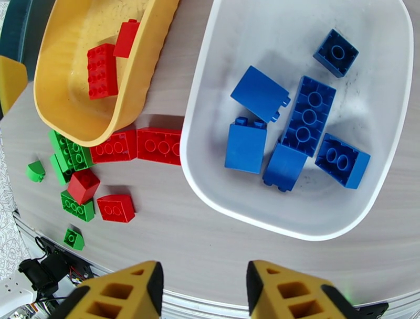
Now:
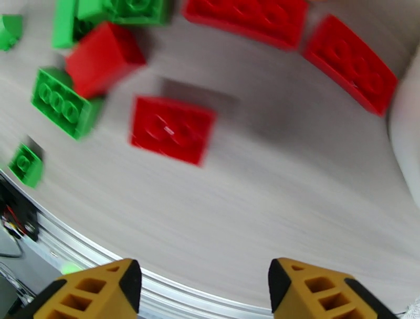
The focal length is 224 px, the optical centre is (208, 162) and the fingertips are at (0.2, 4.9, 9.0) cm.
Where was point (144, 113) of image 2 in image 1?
[102, 206]
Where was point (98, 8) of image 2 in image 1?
[67, 166]
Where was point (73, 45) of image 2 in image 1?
[66, 184]
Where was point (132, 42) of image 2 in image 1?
[90, 174]
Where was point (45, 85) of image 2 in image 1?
[66, 200]
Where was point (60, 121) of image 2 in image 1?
[78, 215]
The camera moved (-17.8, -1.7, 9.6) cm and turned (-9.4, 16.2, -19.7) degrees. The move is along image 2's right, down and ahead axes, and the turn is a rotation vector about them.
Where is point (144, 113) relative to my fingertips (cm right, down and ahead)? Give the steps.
Match in image 1: (102, 206)
Lens distortion: too large to triangulate
Estimated depth ~ 12.3 cm
Right of the camera ~ -3.7 cm
Down from the camera ~ -2.9 cm
From the fingertips = (right, down, depth) - fingertips = (-3.7, -2.9, 12.3) - (0.2, 4.9, 9.0) = (-3.9, -7.8, 3.3) cm
If I closed now, would that point be between the fingertips? no
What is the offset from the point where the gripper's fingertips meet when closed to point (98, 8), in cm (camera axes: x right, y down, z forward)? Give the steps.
Match in image 1: (67, 166)
Lens distortion: too large to triangulate
Estimated depth ~ 9.2 cm
Right of the camera ~ -6.5 cm
Down from the camera ~ -9.1 cm
From the fingertips = (right, down, depth) - fingertips = (-6.5, -9.1, 9.2) - (0.2, 4.9, 9.0) = (-6.7, -14.0, 0.2) cm
If I closed now, would that point be between the fingertips? no
